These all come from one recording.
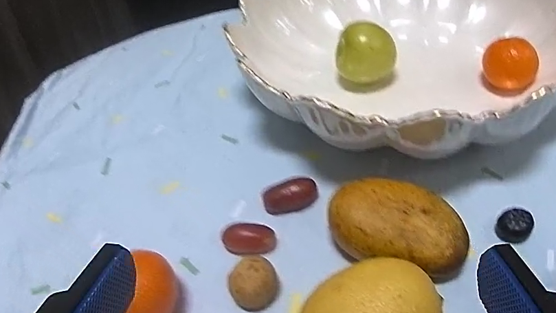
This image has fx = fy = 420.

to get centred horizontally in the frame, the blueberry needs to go left.
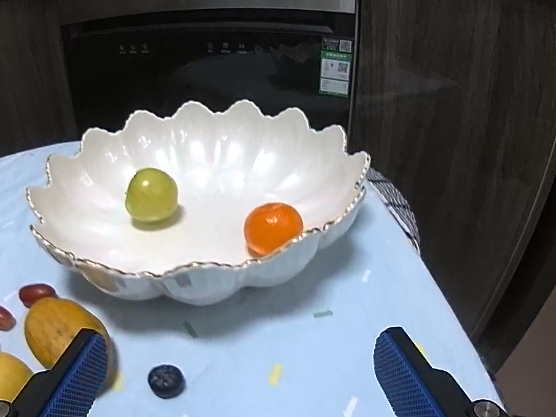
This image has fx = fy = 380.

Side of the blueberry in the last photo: left.
